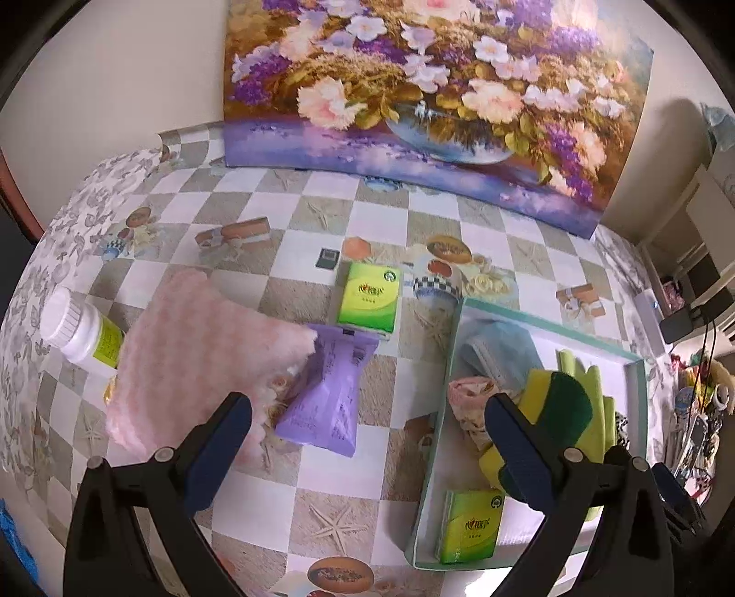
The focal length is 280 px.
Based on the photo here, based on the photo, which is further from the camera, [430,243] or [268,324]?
[430,243]

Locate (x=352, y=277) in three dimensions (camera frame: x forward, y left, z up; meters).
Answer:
(0.249, 0.012, 0.034)

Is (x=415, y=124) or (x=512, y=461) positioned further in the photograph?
(x=415, y=124)

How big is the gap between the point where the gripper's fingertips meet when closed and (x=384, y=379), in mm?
107

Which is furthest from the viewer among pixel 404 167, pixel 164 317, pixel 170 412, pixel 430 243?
pixel 404 167

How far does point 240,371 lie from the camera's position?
0.422 feet

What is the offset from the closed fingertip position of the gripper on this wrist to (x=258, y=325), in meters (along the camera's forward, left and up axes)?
(0.017, 0.059, 0.029)

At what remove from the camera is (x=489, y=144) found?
0.950 feet

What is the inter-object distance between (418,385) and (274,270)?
0.177m

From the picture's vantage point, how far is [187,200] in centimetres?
31.3

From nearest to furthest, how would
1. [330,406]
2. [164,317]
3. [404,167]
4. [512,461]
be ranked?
[512,461]
[164,317]
[330,406]
[404,167]

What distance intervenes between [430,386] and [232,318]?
0.554 ft

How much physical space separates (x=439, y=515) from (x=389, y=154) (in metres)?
0.398

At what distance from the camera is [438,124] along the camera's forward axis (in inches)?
11.17

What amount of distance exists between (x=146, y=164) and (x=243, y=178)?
0.267 meters

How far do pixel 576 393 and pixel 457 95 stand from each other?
0.340 m

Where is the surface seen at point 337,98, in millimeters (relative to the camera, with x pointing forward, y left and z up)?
(271, 35, 267)

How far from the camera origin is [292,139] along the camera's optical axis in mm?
315

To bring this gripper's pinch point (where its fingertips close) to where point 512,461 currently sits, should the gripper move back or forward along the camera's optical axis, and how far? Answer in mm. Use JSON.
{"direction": "back", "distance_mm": 49}

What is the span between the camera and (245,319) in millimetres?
150

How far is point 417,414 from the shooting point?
22.3 cm

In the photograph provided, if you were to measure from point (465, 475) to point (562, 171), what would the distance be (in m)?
0.401

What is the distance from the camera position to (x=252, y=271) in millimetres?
270

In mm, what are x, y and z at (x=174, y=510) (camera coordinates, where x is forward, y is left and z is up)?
(43, 45, -46)

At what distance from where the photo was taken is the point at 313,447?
0.204 metres

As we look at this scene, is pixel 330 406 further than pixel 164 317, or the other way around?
pixel 330 406

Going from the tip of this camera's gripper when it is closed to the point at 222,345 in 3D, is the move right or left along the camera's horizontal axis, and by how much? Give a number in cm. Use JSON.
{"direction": "left", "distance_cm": 7.6}
